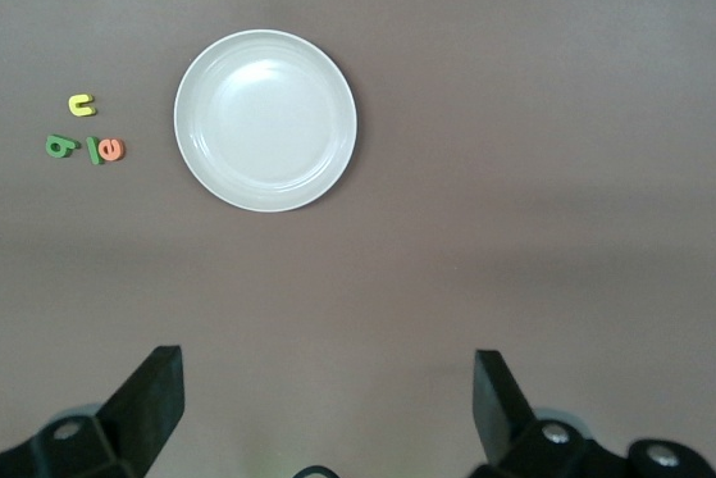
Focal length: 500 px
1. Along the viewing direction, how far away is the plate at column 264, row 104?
The plate at column 264, row 104 sits 21.8 inches from the camera.
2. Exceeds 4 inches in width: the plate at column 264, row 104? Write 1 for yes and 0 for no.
1
